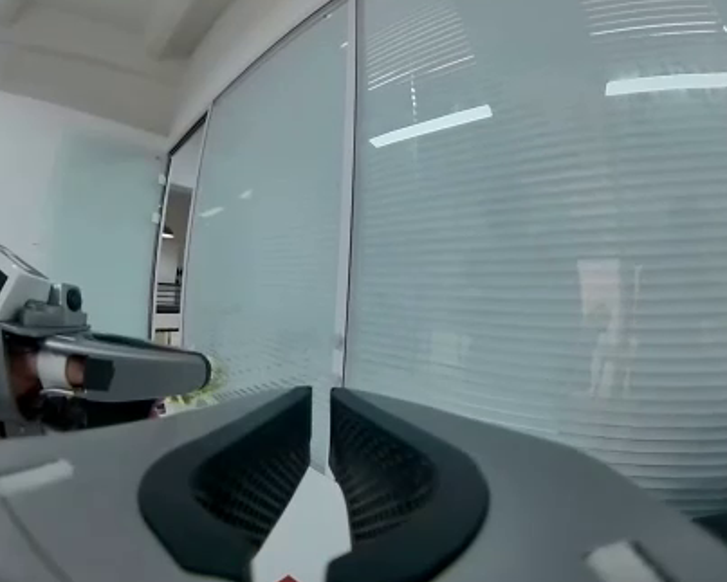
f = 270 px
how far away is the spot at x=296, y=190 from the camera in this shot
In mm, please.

793 millimetres.

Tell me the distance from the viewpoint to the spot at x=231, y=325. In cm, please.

98 centimetres.

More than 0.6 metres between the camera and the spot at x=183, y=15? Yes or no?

Yes.

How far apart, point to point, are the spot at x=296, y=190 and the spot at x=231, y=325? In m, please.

0.58 metres.

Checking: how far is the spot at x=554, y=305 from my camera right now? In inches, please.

16 inches.

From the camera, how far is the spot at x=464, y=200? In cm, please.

50 centimetres.

